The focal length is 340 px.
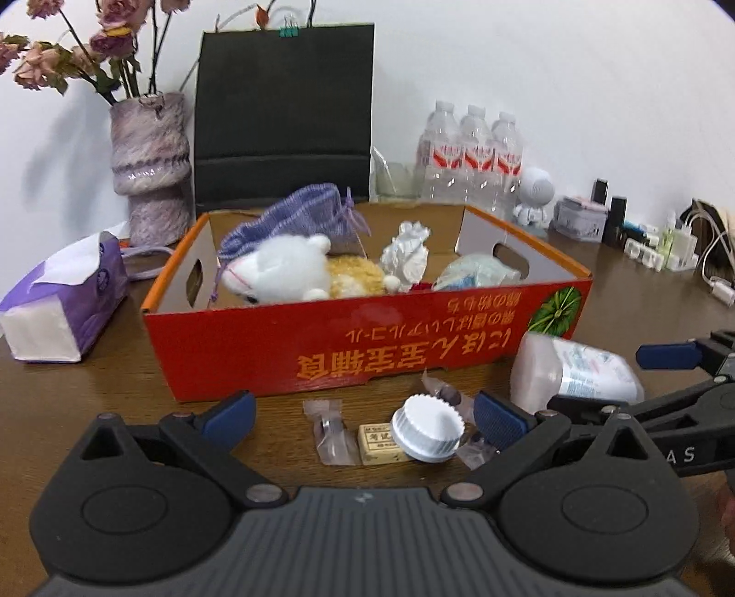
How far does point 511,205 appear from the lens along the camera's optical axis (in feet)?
1.97

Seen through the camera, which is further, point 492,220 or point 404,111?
point 404,111

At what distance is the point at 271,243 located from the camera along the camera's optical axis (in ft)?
0.62

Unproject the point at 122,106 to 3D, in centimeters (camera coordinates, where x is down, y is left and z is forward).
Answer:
(-28.6, 34.2, 32.9)

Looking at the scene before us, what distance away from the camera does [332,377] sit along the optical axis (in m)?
0.22

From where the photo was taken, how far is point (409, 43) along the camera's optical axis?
458 millimetres

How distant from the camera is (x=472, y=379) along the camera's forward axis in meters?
0.24

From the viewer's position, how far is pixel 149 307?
166 mm

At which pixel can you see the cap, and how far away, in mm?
(427, 434), 164 mm

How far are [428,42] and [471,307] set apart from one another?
527 mm

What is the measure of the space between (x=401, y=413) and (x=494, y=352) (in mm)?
108

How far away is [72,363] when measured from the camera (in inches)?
8.51

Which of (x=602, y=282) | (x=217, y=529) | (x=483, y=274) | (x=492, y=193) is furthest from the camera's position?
(x=492, y=193)

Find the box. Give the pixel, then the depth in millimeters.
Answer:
(368, 340), 206 millimeters

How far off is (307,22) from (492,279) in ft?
1.59

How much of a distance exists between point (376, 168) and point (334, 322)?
0.43 m

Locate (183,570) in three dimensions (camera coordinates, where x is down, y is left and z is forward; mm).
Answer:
(40, 27, 35)

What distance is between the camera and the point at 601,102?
533mm

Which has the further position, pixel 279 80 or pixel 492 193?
pixel 492 193
